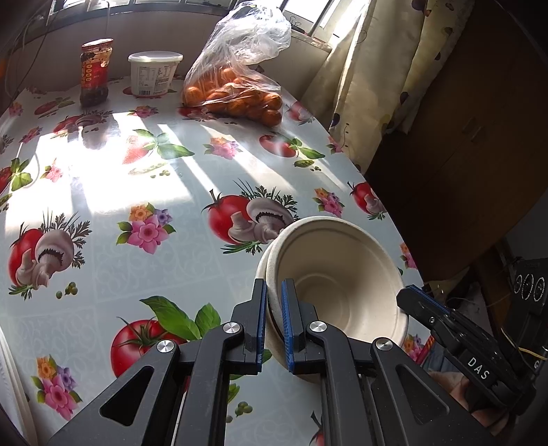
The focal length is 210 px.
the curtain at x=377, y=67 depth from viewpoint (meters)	0.398
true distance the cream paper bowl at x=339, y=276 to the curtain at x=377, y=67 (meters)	0.543
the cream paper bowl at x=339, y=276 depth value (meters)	0.192
